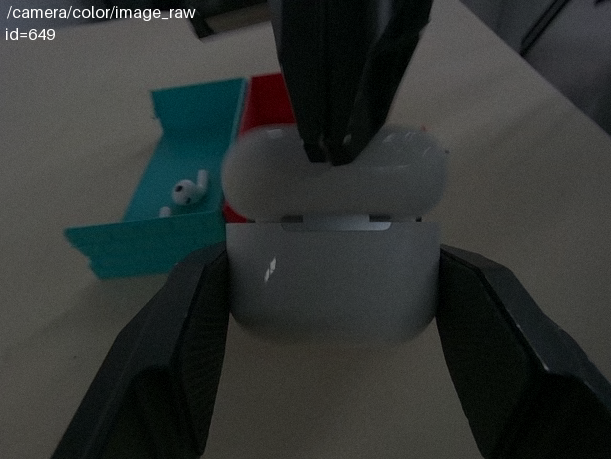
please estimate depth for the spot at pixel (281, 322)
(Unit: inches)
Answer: ~3.3 inches
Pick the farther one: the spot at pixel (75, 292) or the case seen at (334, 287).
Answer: The spot at pixel (75, 292)
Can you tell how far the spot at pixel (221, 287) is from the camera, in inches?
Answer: ~3.4 inches
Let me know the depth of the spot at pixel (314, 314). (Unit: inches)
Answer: ~3.3 inches
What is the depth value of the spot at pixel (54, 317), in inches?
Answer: ~7.8 inches
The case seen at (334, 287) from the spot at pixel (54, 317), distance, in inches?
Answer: ~7.3 inches
